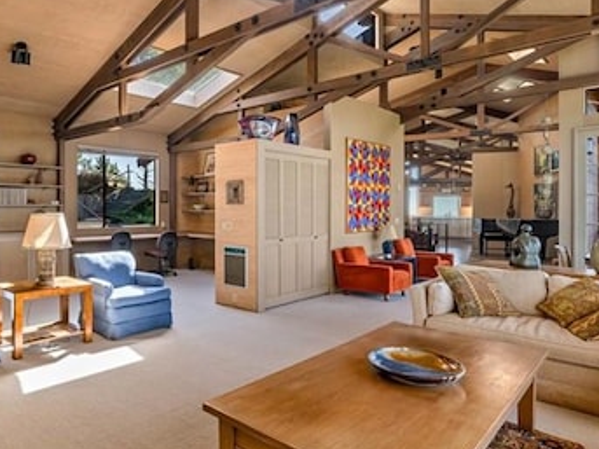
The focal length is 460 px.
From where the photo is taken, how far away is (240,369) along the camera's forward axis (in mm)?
3824

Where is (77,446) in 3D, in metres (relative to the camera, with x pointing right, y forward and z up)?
(-1.25, 2.56, -1.22)

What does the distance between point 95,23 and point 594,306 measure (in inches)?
239

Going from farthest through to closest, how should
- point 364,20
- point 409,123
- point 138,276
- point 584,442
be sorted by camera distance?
point 409,123, point 364,20, point 138,276, point 584,442

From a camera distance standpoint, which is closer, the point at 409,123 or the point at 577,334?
the point at 577,334

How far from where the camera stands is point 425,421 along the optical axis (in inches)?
75.1

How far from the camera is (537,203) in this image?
34.7ft

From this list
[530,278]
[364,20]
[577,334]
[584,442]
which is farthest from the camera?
[364,20]

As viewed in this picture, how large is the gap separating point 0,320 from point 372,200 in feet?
18.9

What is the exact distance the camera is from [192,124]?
8.88 metres

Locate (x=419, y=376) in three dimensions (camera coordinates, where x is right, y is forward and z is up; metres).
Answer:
(0.54, 2.21, -0.68)

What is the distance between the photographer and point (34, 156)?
719 cm

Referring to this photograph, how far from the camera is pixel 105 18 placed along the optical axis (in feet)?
18.1

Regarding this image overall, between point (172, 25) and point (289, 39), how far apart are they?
80.9 inches

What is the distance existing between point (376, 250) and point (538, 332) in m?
4.87

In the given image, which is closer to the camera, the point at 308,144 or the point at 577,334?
the point at 577,334

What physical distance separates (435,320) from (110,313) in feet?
9.76

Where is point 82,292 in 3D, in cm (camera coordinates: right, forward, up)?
(-210, 431, -64)

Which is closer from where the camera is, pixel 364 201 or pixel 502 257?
pixel 364 201

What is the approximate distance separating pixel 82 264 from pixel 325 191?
12.0 ft

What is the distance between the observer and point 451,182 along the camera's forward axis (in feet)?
56.4

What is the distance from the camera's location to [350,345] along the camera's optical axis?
280 cm

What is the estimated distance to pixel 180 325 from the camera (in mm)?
5058
